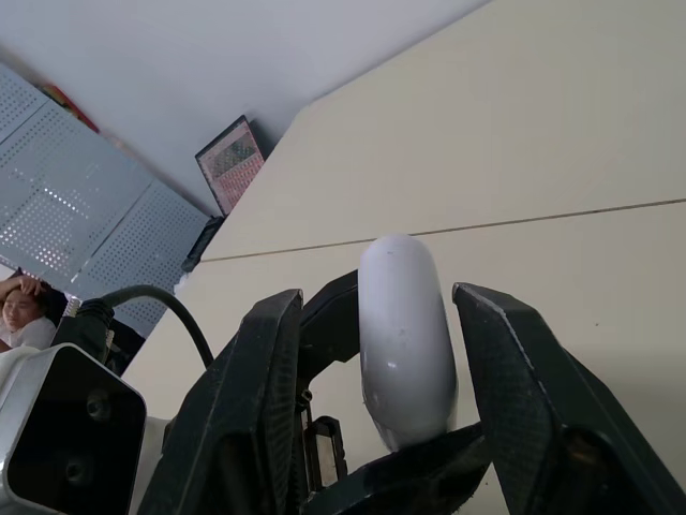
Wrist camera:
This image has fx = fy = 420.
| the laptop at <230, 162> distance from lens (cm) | 108.3 |
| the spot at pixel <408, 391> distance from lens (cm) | 8.4 |
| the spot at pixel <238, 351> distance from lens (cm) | 7.1 |
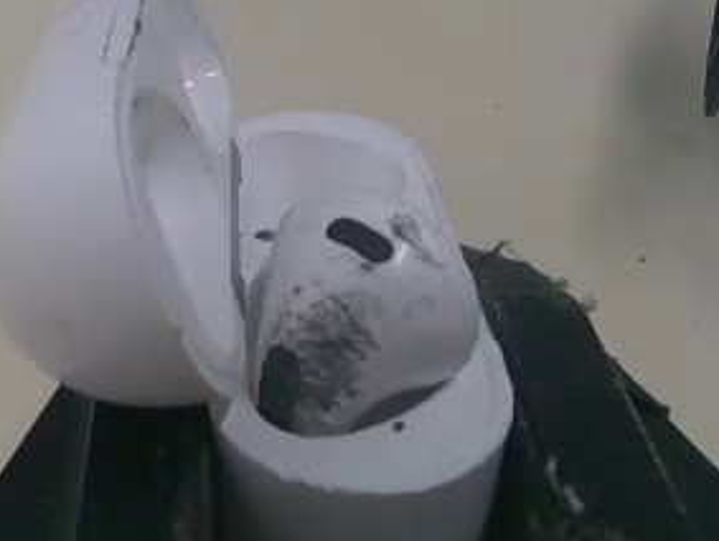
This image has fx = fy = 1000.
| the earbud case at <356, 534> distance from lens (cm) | 6.3 |
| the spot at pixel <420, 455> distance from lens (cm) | 6.3 |
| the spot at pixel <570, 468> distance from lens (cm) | 6.3 |
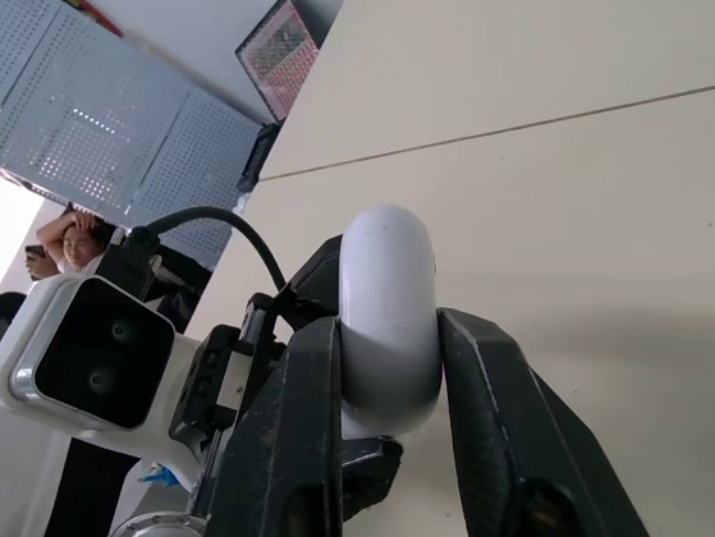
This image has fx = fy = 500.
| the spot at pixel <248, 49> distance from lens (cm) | 114.7 |
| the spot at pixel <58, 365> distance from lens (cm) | 15.1 |
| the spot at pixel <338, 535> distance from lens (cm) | 6.2 |
